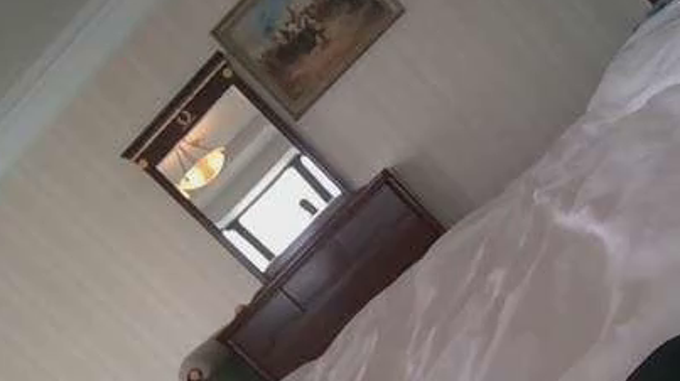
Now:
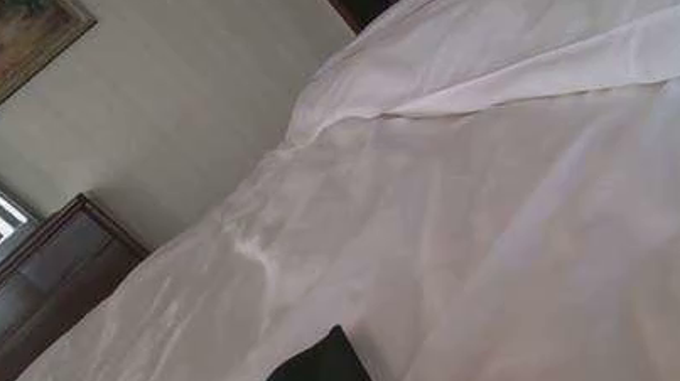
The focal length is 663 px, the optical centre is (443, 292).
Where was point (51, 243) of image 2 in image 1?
[359, 213]
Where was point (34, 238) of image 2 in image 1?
[346, 209]
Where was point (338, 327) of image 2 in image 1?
out of view
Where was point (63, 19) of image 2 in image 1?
[377, 11]
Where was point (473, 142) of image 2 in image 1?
out of view
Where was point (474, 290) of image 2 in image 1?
out of view
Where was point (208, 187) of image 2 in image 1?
[494, 164]
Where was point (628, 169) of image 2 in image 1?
out of view
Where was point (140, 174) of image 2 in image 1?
[435, 151]
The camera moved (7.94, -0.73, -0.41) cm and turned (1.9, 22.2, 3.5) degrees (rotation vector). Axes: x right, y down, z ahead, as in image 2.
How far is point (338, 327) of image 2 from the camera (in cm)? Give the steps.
In image 1: out of view, so can't triangulate
Depth ≈ 41.0 cm
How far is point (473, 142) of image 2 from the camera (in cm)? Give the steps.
In image 1: out of view, so can't triangulate
Depth ≈ 48.9 cm
